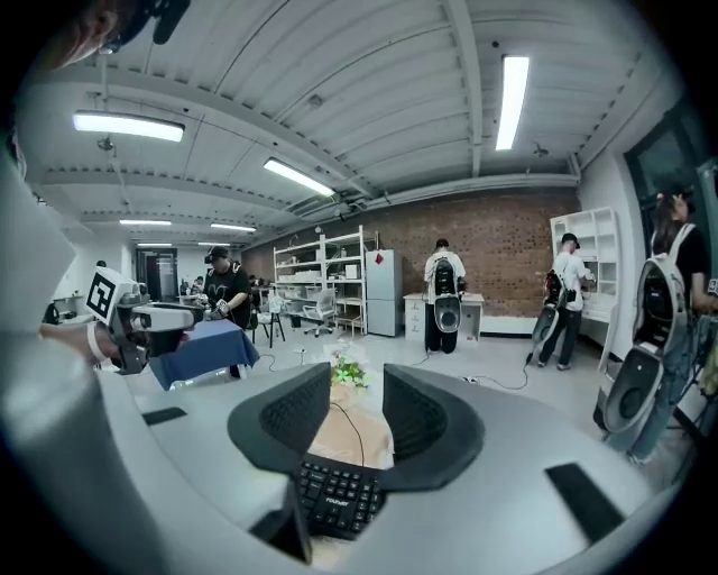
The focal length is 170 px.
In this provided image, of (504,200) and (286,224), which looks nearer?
(504,200)

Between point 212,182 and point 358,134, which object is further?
point 212,182

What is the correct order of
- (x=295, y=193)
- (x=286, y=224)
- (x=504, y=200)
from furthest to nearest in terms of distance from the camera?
1. (x=286, y=224)
2. (x=295, y=193)
3. (x=504, y=200)

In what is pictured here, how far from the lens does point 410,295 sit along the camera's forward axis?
2867 mm

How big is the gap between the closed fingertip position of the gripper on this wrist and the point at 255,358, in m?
1.42

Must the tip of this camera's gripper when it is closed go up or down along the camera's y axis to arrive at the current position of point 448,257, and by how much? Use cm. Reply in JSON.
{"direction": "up", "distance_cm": 36.9}

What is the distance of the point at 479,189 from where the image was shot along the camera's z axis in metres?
2.23

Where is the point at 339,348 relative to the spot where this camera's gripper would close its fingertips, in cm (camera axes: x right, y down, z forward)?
(-5.0, 17.4, 44.9)

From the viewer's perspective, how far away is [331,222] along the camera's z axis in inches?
163.83

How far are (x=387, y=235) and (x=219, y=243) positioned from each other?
5687mm

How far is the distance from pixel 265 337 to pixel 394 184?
394.3 centimetres

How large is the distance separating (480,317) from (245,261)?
8.29m

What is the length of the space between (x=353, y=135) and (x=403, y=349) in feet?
9.86

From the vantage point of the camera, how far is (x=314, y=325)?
3.72 metres

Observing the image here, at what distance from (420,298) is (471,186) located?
2.01 m

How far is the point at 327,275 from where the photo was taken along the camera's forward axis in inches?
149.15

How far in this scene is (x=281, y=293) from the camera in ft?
14.83

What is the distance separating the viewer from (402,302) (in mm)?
3144

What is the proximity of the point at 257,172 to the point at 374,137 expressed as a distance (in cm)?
192.5

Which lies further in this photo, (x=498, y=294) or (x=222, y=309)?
(x=498, y=294)

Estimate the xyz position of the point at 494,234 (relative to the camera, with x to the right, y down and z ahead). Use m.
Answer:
(2.282, -0.793, 2.300)

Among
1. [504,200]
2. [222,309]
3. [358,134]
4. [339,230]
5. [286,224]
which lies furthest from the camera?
[286,224]

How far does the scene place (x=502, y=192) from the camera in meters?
2.14

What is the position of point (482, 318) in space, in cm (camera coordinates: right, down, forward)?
(216.1, 61.7, 247.1)

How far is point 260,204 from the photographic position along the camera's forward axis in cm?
323.4

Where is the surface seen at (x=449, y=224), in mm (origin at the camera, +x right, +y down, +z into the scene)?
(1647, -1027, 2698)

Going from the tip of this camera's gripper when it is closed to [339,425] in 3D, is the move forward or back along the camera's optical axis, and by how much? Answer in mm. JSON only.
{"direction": "forward", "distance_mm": 286}
